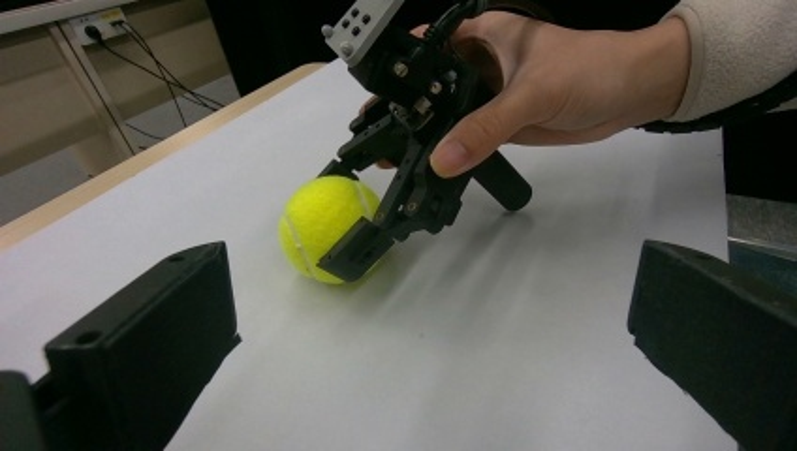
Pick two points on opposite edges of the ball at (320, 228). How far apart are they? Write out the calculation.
Real span ≈ 6.4 cm
Edge pixels: (300, 274), (344, 178)
Span in the image = √((344 − 300)² + (274 − 178)²) = 106 px
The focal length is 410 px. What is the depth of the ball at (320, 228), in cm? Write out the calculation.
Distance = focal length × real span ÷ span in the image = 410 × 6.4 ÷ 106 = 24.8 cm
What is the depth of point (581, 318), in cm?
23.1
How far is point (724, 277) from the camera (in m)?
0.07
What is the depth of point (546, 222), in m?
0.30
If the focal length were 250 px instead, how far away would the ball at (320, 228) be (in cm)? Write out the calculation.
Distance = focal length × real span ÷ span in the image = 250 × 6.4 ÷ 106 = 15.1 cm
